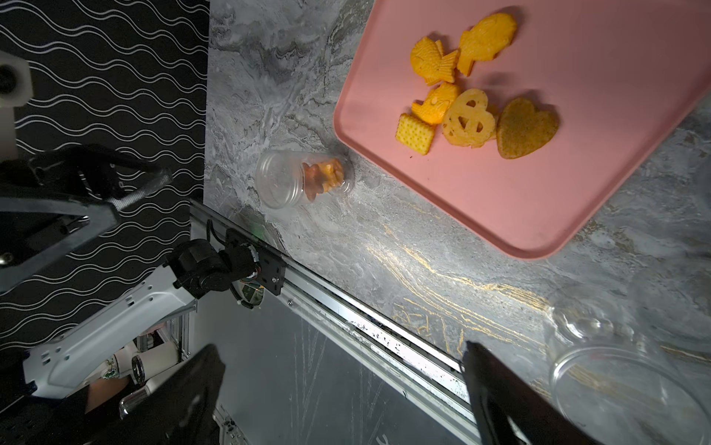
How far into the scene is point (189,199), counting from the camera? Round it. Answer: I'd say 69 cm.
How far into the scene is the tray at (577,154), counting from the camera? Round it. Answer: I'd say 22 cm.
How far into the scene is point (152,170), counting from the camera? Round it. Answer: I'd say 27 cm.
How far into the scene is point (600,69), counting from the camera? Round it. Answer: I'd say 21 cm.
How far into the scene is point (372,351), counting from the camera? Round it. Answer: I'd say 38 cm.
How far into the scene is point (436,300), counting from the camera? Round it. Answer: I'd say 32 cm.
